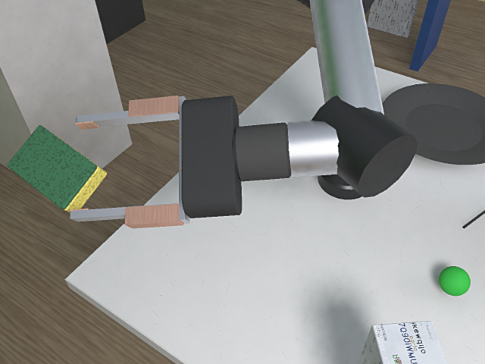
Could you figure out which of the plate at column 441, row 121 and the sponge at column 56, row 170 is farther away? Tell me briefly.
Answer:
My answer is the plate.
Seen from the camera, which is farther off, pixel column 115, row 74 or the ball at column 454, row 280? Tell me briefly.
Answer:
Pixel column 115, row 74 is further.
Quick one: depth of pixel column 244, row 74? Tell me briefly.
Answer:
Looks like 236.0 centimeters.
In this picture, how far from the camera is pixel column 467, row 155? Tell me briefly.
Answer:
Maybe 86.9 centimeters.
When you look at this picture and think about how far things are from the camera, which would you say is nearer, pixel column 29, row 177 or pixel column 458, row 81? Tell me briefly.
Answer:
The closer one is pixel column 29, row 177.
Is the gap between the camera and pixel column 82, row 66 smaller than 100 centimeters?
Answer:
No.
